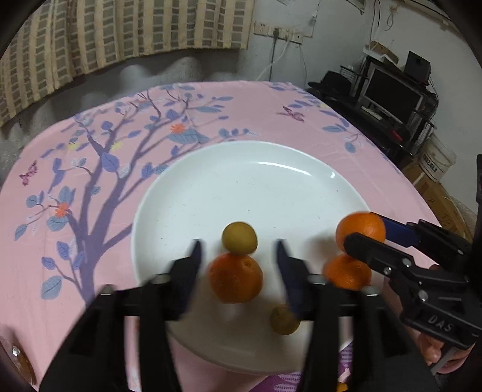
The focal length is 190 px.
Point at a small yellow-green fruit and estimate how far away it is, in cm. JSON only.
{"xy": [239, 237], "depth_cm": 12.0}
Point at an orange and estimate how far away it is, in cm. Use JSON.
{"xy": [235, 277], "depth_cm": 12.2}
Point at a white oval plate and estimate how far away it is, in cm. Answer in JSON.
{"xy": [270, 187], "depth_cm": 23.0}
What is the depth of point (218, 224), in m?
0.190
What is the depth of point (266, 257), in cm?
17.3
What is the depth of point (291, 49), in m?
0.819
